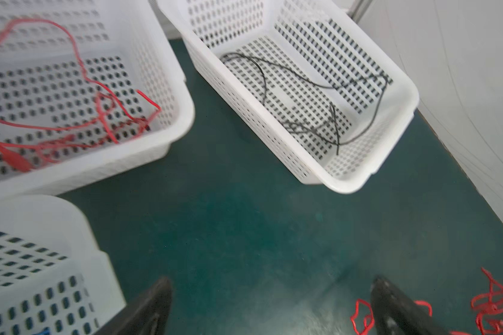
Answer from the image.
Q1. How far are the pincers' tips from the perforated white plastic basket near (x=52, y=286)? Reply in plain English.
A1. roughly 25.7 centimetres

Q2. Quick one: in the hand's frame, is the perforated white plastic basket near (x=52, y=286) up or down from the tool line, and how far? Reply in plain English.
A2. It's 10.3 centimetres down in the gripper's frame.

